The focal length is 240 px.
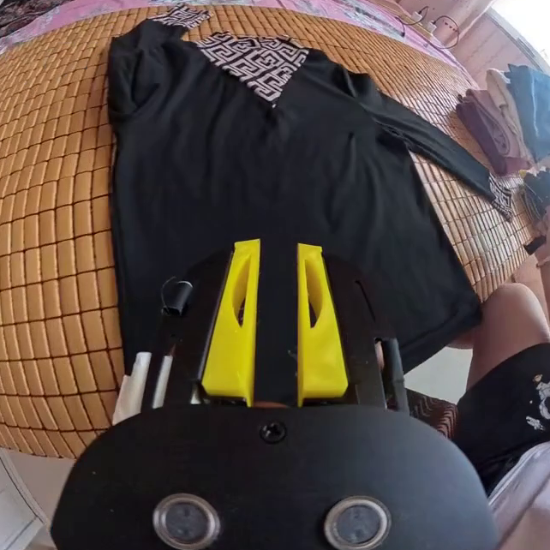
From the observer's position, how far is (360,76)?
1.424 feet

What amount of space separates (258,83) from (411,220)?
381 mm

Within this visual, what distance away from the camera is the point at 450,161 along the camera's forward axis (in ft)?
1.514

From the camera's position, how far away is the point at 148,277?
0.260 m

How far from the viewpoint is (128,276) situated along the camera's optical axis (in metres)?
0.252

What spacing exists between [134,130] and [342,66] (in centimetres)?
49.9

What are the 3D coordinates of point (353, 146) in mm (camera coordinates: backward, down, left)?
(-384, -232, -144)

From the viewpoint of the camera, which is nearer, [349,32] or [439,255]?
[439,255]

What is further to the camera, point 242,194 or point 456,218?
point 456,218

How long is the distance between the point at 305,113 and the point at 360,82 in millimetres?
223

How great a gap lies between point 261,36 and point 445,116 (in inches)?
24.24

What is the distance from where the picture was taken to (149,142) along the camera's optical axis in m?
0.281

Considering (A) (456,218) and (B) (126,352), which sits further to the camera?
(A) (456,218)

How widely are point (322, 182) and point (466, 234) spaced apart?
37.0 cm

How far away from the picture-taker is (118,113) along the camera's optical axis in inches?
10.11

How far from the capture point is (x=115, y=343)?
0.782ft

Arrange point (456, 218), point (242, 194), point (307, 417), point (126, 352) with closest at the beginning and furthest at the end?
point (307, 417), point (126, 352), point (242, 194), point (456, 218)

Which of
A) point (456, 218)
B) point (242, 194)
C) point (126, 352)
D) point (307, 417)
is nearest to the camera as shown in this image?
point (307, 417)

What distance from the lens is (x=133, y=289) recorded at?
25.1cm

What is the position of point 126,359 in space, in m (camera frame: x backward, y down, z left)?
(-0.236, 0.099, 0.165)

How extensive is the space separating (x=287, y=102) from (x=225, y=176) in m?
0.209

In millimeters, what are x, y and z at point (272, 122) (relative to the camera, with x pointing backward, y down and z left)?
(-348, -252, 5)

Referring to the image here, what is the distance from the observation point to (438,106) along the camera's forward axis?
0.547 metres
